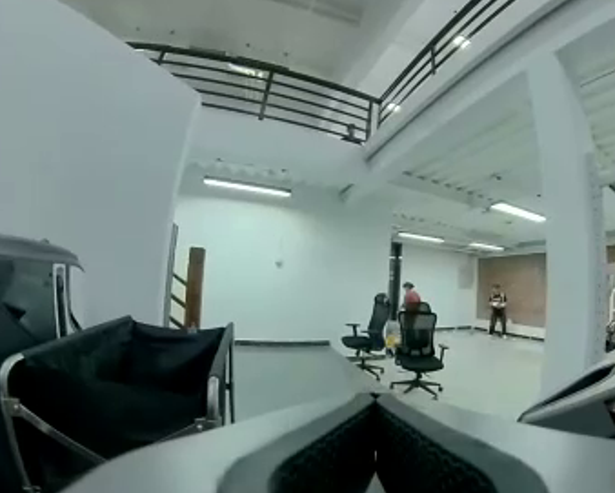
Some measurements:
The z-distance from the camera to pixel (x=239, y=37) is 533 cm.
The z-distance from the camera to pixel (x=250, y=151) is 321 cm.
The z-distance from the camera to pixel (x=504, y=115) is 197 cm.
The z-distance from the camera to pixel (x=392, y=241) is 506 cm.
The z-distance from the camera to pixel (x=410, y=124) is 246 cm.
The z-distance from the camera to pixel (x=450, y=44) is 231 cm.
